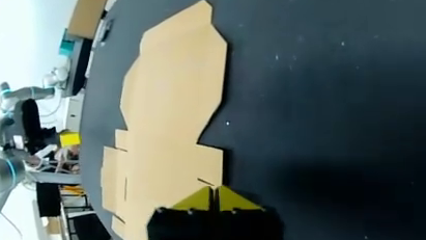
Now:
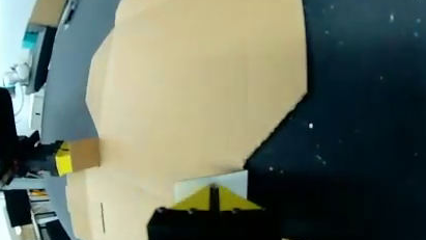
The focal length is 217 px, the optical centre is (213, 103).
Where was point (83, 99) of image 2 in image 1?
[117, 104]
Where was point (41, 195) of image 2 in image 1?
[72, 190]
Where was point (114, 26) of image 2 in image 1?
[139, 55]
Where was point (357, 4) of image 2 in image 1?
[258, 49]
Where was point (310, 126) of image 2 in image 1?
[227, 123]
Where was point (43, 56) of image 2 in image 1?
[80, 64]
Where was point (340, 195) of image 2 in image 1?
[238, 162]
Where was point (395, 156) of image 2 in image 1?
[267, 141]
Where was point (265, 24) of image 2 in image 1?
[212, 64]
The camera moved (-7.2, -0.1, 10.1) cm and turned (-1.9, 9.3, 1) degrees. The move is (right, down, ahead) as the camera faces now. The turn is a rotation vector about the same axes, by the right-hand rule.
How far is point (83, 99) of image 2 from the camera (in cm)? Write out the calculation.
Match in image 1: (117, 104)
Lens distortion: too large to triangulate
Estimated depth ≈ 29.4 cm
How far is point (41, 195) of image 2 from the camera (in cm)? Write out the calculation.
Match in image 1: (72, 190)
Lens distortion: too large to triangulate
Estimated depth ≈ 168.1 cm
